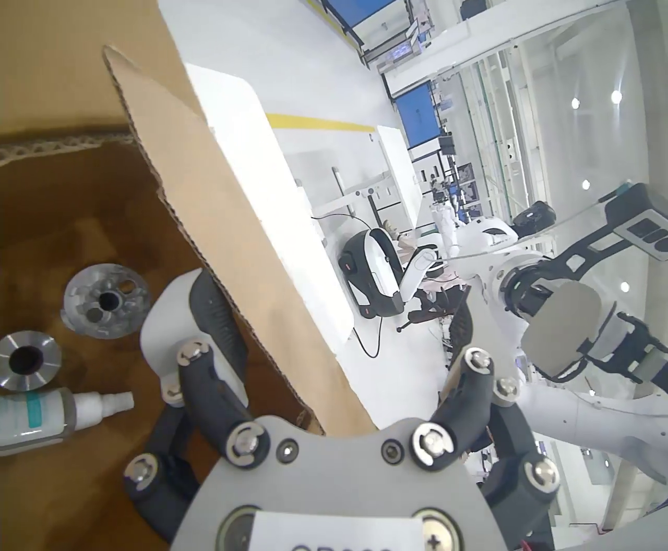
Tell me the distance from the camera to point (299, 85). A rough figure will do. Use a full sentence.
From the look of it, point (299, 85) is 2.1 m from the camera.

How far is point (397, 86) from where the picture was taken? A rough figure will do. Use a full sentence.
Along the camera's viewing axis, point (397, 86) is 4.9 m out.

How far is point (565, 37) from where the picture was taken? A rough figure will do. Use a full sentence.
The camera is separated from point (565, 37) by 4.1 m.

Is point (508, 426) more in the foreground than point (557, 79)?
yes

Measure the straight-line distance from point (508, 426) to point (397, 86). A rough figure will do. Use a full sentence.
distance from point (508, 426) to point (397, 86) is roughly 6.3 m

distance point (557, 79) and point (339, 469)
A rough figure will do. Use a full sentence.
The 3D distance between point (557, 79) and point (339, 469) comes to 7.6 m.

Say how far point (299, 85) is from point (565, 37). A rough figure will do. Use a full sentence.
The actual distance between point (299, 85) and point (565, 37) is close to 5.8 m.

